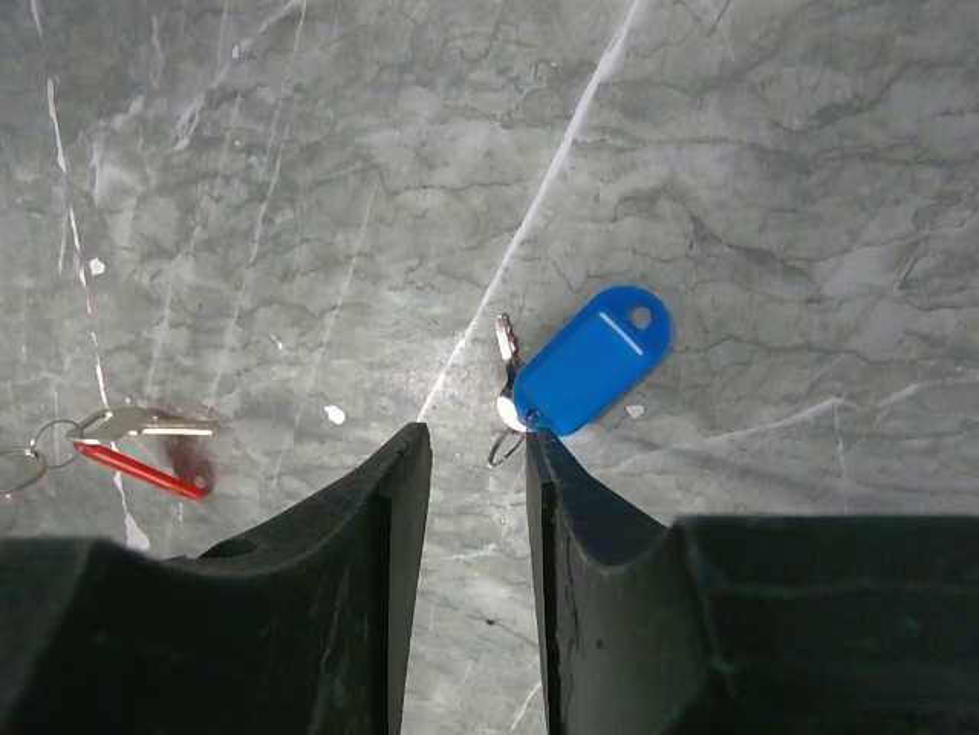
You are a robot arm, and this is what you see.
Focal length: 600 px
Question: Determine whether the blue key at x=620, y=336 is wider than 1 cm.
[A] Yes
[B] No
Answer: [A] Yes

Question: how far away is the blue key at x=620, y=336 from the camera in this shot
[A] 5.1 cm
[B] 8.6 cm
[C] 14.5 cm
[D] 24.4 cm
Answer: [C] 14.5 cm

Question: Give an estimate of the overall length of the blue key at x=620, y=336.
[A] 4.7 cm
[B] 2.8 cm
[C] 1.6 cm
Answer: [A] 4.7 cm

